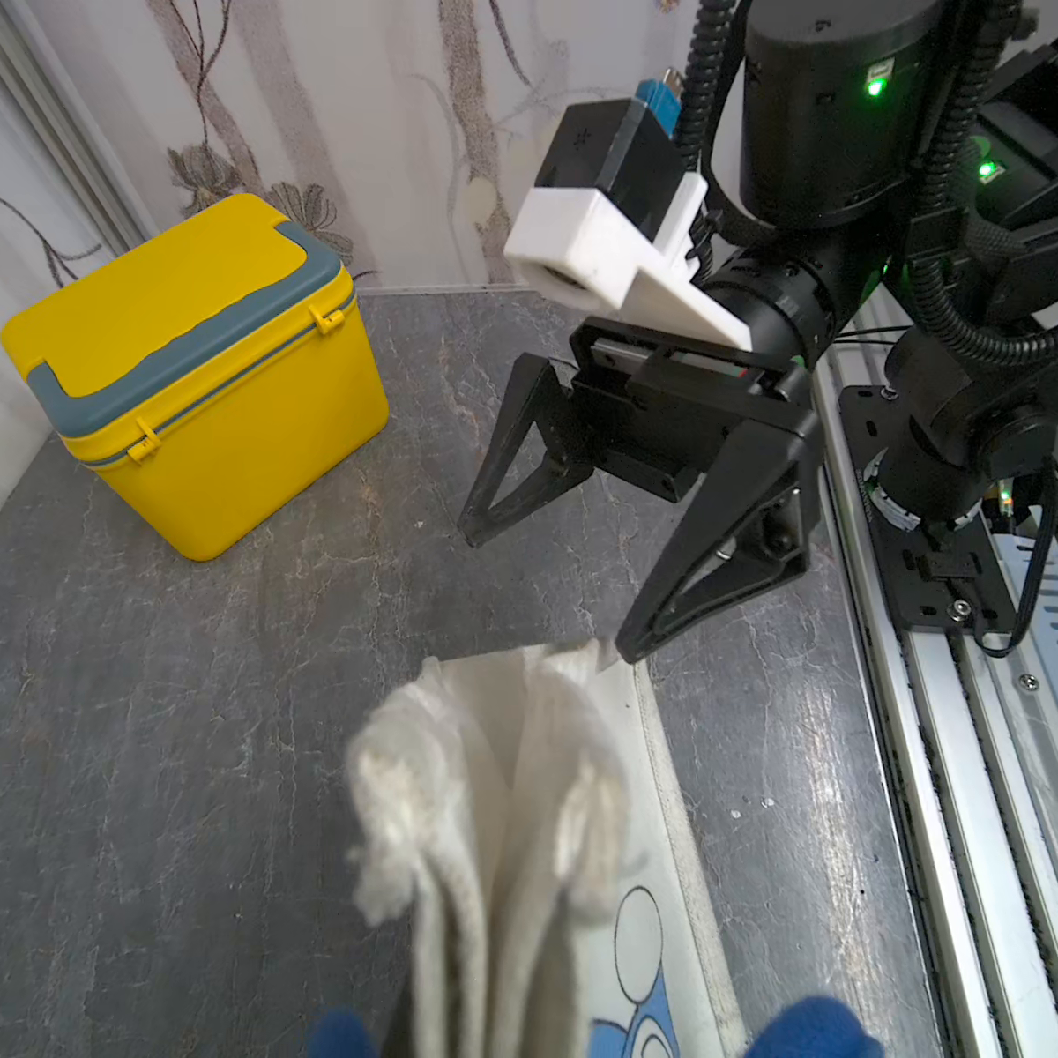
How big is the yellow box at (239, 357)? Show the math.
Physical span ≈ 19.0 cm
Endpoints: (79, 459), (353, 285)
Span in pixels = sqrt((353 - 79)^2 + (459 - 285)^2) = 325 px
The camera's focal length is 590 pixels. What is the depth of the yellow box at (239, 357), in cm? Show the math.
Distance = focal length * physical span / span in pixels = 590 * 19.0 / 325 = 34.5 cm
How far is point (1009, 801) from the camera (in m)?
0.313
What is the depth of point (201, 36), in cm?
49.3
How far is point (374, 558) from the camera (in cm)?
41.9
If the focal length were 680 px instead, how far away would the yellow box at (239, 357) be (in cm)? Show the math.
Distance = focal length * physical span / span in pixels = 680 * 19.0 / 325 = 39.8 cm
